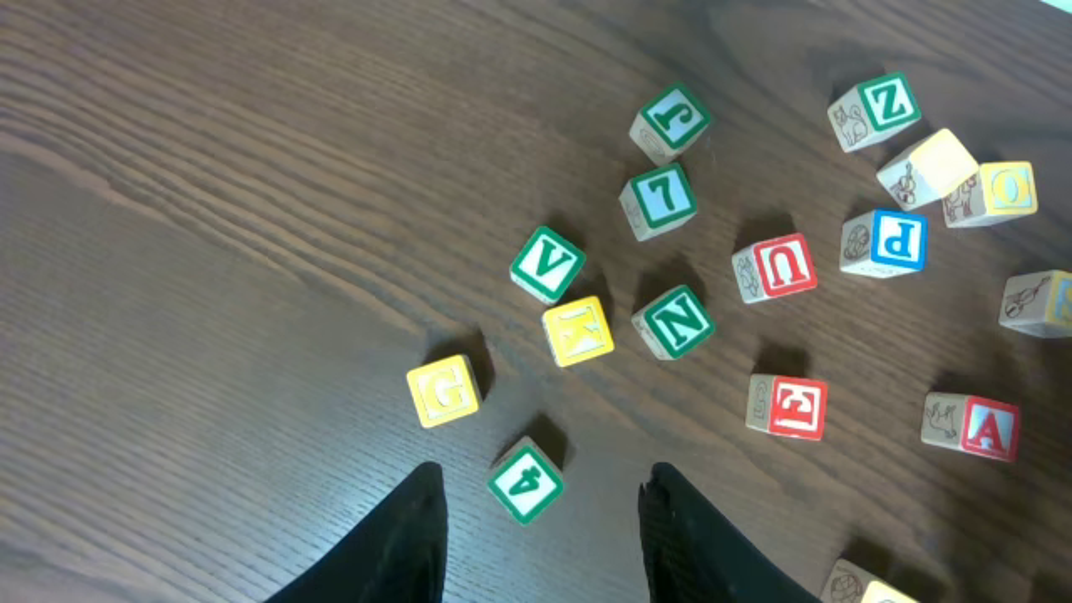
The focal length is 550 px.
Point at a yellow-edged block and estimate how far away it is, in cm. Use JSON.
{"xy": [575, 320], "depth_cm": 28.2}
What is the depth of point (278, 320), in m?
0.307
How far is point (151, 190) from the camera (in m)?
0.313
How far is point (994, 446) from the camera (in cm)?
28.2
